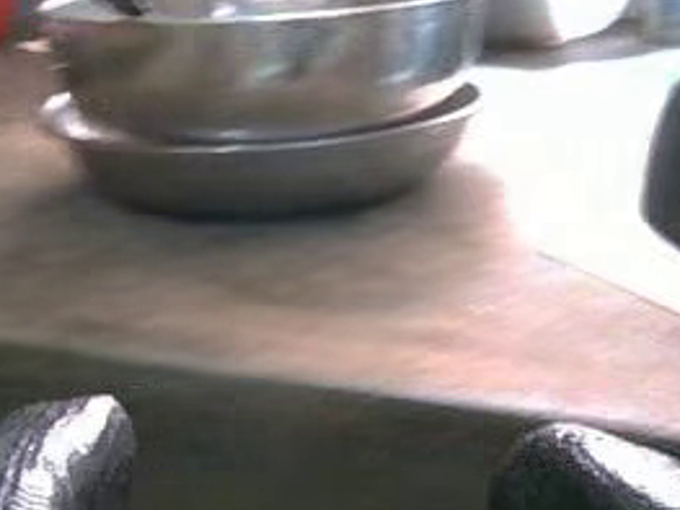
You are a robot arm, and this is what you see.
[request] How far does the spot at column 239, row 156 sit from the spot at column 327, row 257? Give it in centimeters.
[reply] 4.2 cm
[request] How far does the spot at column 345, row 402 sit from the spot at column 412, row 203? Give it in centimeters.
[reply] 14.4 cm
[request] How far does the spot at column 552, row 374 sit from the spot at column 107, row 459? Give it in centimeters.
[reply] 16.2 cm
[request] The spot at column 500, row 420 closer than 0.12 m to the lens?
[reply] no
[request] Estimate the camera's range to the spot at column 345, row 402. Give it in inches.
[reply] 9.3 in
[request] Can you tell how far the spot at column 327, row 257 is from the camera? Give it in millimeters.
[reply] 315 mm
